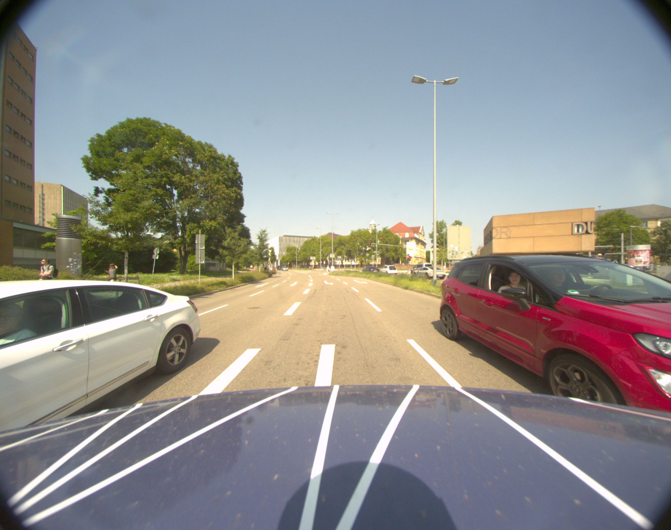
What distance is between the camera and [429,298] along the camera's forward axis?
11.0 meters

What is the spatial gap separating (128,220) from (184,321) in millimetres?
7856

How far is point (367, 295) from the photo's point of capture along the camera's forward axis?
12620mm

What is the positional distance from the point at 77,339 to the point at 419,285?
13594mm

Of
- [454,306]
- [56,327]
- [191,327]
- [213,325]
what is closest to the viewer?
[56,327]

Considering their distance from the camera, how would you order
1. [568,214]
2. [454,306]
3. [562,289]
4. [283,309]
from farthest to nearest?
[568,214] > [283,309] > [454,306] > [562,289]

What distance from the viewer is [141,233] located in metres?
10.1

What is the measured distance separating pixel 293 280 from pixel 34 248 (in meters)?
22.5

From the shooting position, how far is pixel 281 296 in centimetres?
1356

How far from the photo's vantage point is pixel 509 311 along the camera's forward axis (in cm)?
276

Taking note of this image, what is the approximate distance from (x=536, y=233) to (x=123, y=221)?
36687mm

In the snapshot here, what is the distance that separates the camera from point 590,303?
3.29 meters

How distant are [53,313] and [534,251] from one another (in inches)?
1438

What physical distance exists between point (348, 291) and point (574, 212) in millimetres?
28966

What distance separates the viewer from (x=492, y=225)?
31.2 meters

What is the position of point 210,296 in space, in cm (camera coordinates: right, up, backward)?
(-774, -176, -1439)

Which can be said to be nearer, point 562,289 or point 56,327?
point 56,327

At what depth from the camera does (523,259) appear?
1221 inches

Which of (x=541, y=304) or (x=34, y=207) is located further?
(x=34, y=207)

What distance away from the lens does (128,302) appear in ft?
10.1

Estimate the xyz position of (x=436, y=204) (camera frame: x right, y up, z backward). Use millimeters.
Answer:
(5667, 3574, -13417)

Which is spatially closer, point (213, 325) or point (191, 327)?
point (191, 327)

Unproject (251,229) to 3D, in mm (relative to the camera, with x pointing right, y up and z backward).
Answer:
(-12780, 5619, -35149)
